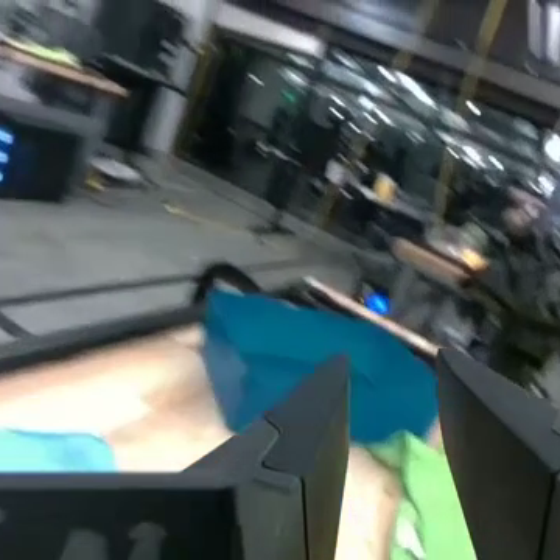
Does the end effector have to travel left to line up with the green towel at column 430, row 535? no
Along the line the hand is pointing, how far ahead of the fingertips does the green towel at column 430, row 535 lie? 0.226 m
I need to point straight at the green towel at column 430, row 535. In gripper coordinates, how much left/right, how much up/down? right: 0.061 m / down: 0.284 m
